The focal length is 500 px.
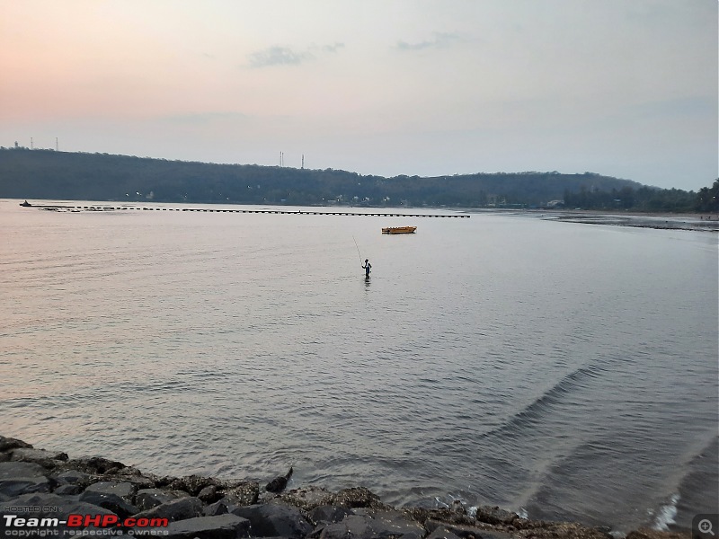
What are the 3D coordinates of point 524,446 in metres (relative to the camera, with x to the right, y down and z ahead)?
(3.73, 4.02, 11.37)

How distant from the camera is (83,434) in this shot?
37.9ft

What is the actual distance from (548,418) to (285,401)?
700cm

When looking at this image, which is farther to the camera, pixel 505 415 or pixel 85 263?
pixel 85 263

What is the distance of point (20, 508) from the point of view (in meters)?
7.14

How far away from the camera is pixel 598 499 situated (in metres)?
9.20

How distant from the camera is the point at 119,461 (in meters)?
10.4

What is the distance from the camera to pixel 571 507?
8.98 m

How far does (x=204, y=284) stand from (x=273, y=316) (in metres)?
11.3

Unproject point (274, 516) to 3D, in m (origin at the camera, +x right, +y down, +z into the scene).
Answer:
(-1.23, 3.58, 7.30)

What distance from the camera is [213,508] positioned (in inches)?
300

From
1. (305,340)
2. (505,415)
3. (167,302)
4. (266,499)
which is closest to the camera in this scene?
(266,499)

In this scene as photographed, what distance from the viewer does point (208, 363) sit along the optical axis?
1691cm

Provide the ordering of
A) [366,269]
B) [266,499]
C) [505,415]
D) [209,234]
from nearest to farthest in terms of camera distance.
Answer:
[266,499], [505,415], [366,269], [209,234]

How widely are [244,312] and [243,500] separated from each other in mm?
17471

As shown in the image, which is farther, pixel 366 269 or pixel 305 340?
pixel 366 269

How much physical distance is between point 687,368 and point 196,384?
1623 cm

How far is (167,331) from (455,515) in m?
16.1

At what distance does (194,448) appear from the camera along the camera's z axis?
36.0 ft

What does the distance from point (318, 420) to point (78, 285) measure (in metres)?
25.7

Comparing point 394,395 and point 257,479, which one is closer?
point 257,479

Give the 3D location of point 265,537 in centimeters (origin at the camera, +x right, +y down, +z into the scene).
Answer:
(-130, 371, 695)

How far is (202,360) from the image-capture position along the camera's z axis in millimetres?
17203
